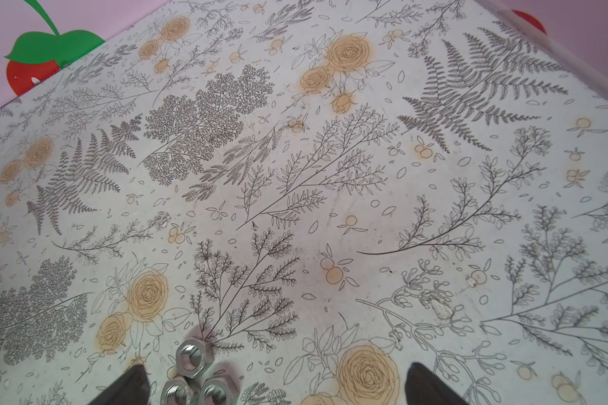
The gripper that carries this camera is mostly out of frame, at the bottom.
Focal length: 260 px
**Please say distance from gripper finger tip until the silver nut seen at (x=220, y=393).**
~0.117 m.

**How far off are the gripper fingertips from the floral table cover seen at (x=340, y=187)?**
~0.160 m.

